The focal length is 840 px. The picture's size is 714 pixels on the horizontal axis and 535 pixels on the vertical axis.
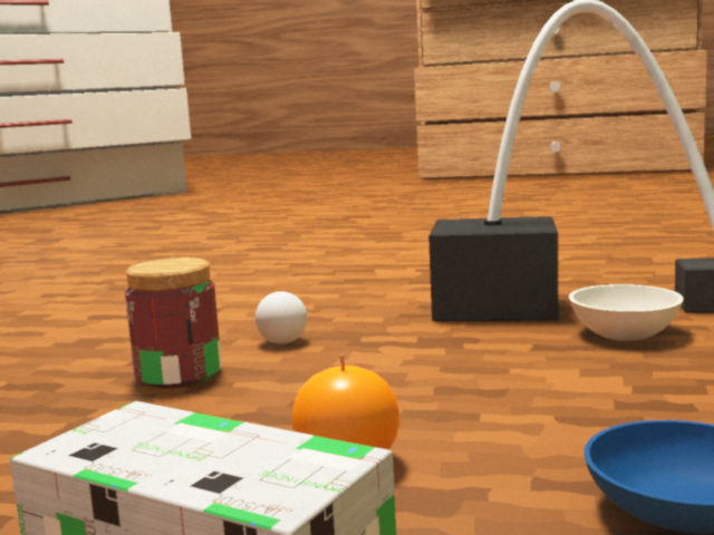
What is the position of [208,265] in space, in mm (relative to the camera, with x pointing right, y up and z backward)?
(-127, 1, -715)

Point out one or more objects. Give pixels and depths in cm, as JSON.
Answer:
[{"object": "ball", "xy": [281, 318], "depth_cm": 78.8}, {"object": "bowl", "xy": [626, 320], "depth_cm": 73.7}, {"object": "jar", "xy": [173, 322], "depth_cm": 68.9}]

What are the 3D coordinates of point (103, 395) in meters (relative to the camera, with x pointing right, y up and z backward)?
(-0.211, -0.106, -0.699)

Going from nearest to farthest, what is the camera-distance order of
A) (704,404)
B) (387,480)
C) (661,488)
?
(387,480), (661,488), (704,404)

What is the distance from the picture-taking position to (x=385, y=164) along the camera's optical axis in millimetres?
2770

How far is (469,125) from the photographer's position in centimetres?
213.3

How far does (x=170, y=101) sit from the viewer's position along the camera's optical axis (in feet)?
6.828

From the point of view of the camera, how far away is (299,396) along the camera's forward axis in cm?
52.7

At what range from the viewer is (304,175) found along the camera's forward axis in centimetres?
253.9

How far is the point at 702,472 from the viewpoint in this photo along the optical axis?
48.8 centimetres

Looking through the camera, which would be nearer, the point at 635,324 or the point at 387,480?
the point at 387,480

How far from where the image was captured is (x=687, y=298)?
83.8 centimetres

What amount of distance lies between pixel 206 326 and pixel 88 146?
142.3cm

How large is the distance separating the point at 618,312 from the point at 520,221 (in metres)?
0.188

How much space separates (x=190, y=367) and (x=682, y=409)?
15.17 inches

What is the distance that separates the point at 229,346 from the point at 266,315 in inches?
2.23

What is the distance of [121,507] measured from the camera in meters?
0.388

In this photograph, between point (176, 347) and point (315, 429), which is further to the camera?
point (176, 347)
